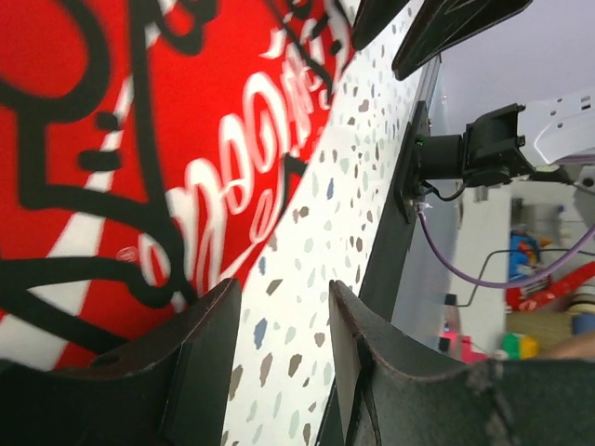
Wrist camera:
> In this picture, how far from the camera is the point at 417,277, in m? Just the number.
0.600
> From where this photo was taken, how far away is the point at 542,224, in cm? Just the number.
321.5
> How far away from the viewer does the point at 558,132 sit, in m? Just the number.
0.390
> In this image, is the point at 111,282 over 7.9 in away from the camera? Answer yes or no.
no
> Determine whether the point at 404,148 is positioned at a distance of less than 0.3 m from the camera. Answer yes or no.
no
